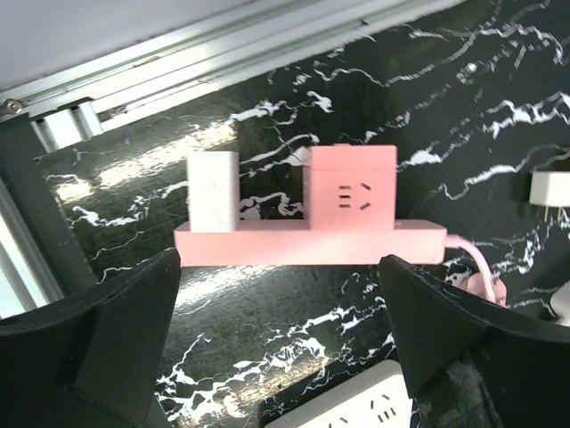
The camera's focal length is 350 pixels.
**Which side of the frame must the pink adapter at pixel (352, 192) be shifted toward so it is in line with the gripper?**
left

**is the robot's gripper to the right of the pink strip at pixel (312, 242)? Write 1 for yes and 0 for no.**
0

